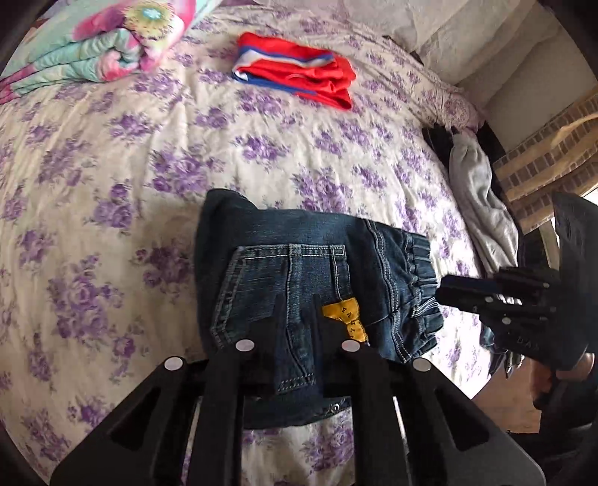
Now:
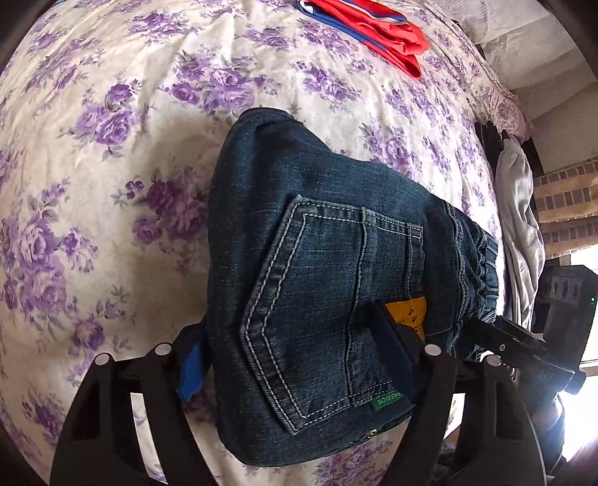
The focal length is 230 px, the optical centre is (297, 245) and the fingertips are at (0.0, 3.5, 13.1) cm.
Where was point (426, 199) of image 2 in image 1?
[347, 222]
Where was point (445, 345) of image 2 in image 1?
[382, 333]
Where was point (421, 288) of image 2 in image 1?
[351, 291]
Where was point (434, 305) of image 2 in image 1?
[366, 302]
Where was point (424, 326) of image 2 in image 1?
[361, 319]
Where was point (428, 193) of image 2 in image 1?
[349, 217]
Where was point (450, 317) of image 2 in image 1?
[383, 309]
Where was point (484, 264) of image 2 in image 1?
[413, 260]
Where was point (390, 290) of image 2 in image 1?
[322, 297]
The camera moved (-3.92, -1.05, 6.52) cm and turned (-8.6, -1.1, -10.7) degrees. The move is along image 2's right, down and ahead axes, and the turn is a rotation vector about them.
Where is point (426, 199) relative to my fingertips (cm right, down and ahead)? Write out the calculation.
In image 1: (347, 222)
Lens distortion: too large to triangulate
Depth: about 14.6 cm
Right of the camera: about 9.4 cm
Down from the camera: about -3.4 cm
From the fingertips = (right, down, depth) - fingertips = (9.4, -3.4, 14.6) - (0.0, 3.5, 13.1) = (9.4, -6.9, 1.5) cm
Between the fingers? no
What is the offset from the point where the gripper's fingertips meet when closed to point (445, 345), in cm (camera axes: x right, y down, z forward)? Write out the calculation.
In image 1: (382, 333)
Lens distortion: too large to triangulate
Depth: about 12.2 cm
Right of the camera: about 10.1 cm
Down from the camera: about 6.9 cm
From the fingertips = (right, down, depth) - fingertips = (10.1, 6.9, 12.2) - (0.0, 3.5, 13.1) = (10.1, 3.4, -0.9) cm
Between the fingers? no
